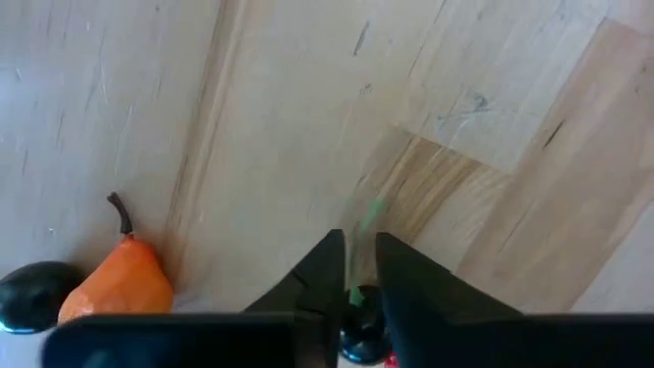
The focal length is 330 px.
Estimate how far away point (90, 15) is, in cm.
9.7
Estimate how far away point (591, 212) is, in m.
0.104
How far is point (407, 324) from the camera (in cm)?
7.5
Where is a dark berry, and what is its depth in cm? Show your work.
Position in the image: (33, 297)
Endpoints: (42, 262), (42, 330)
Apparent size = 330 - 262 = 68 px
True size ~ 2.3 cm
Distance = focal length * true size / apparent size = 330 * 2.3 / 68 = 11.2 cm
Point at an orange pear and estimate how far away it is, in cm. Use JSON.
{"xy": [115, 286], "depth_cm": 10.4}
